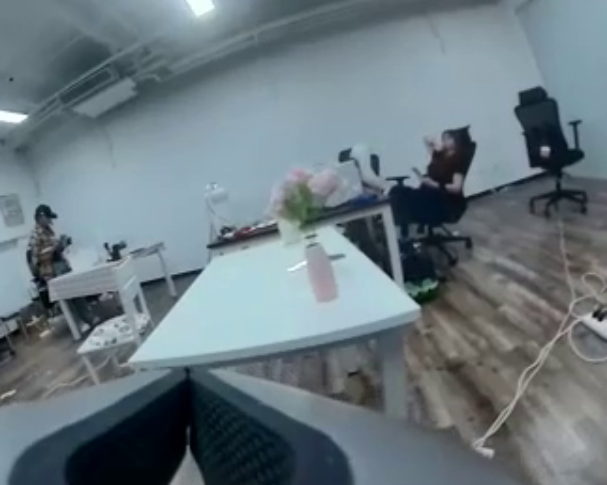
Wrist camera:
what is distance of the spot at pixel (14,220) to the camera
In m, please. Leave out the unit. 2.90
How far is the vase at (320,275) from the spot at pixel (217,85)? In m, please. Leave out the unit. 3.85
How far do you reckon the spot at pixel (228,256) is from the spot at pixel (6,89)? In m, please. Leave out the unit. 3.88
